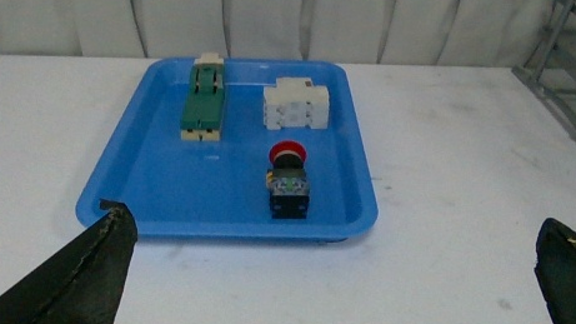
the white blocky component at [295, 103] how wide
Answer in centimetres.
7.4 cm
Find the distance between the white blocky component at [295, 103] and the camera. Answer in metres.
0.565 m
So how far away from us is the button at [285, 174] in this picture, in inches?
18.3 in
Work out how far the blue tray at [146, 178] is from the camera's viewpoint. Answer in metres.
0.500 m
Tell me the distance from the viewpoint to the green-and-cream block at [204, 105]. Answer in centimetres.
56.5 cm
